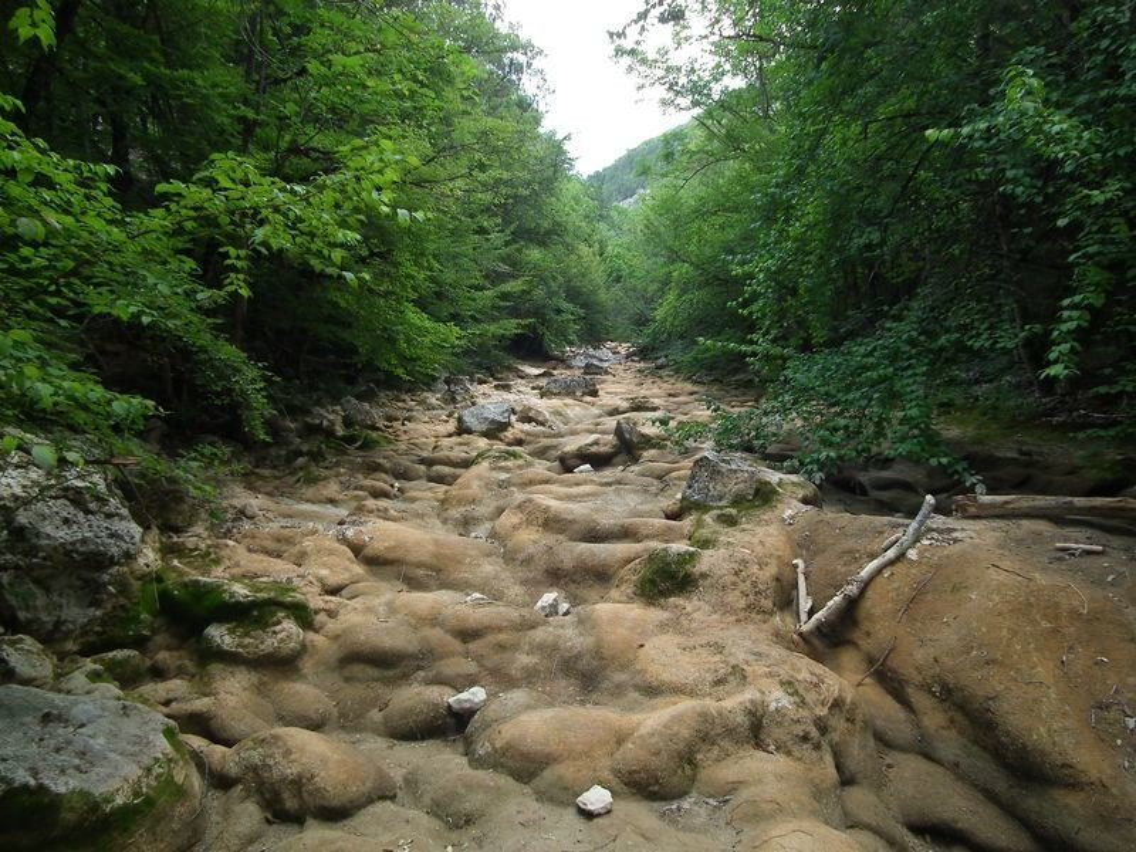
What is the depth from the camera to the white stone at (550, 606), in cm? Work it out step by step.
Edges: (533, 607), (572, 607)
Physical size across the view ≈ 30.6 cm
Apparent size = 572 − 533 = 39 px
Focal length ≈ 610 px
Distance = focal length × physical size ÷ apparent size = 610 × 30.6 ÷ 39 = 478.6 cm
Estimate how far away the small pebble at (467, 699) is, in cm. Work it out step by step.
Edges: (449, 710), (487, 693)
Physical size across the view ≈ 25.5 cm
Apparent size = √((487 − 449)² + (710 − 693)²) = 42 px
Distance = focal length × physical size ÷ apparent size = 610 × 25.5 ÷ 42 = 370.4 cm
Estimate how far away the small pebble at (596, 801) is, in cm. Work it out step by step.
Edges: (575, 801), (614, 801)
Physical size across the view ≈ 18.1 cm
Apparent size = 614 − 575 = 39 px
Distance = focal length × physical size ÷ apparent size = 610 × 18.1 ÷ 39 = 283.1 cm
